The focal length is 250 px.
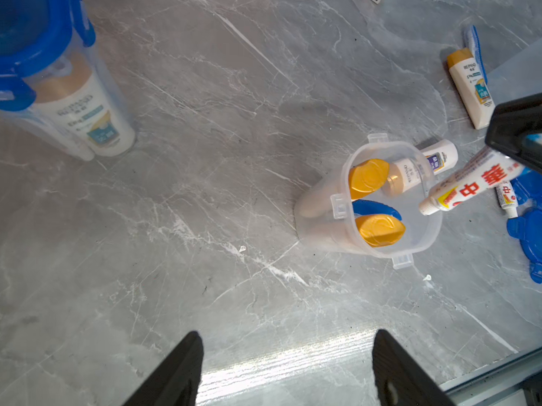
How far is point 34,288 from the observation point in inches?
9.42

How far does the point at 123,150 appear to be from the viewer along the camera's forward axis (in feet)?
0.866

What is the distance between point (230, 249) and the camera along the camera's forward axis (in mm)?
276

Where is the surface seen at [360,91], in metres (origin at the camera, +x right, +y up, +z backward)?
(0.127, 0.147, -0.342)

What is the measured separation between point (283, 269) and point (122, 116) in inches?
8.36

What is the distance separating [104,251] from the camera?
0.833 feet

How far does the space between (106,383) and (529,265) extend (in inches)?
22.17

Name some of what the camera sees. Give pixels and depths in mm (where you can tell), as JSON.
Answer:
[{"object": "toothpaste tube", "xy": [469, 185], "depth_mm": 152}, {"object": "open cup", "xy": [317, 219]}]

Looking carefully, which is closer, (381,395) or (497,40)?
(381,395)

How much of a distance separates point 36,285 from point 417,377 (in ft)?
1.001

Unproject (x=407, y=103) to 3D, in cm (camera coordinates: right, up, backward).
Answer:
(20.3, 13.8, -35.5)

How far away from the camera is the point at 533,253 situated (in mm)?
350

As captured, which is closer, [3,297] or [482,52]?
[3,297]

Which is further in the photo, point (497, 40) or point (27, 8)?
point (497, 40)

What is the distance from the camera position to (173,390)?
0.232 ft

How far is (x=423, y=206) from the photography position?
18.3 centimetres

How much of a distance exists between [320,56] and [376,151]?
221 mm

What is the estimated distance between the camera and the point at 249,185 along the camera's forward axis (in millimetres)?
291
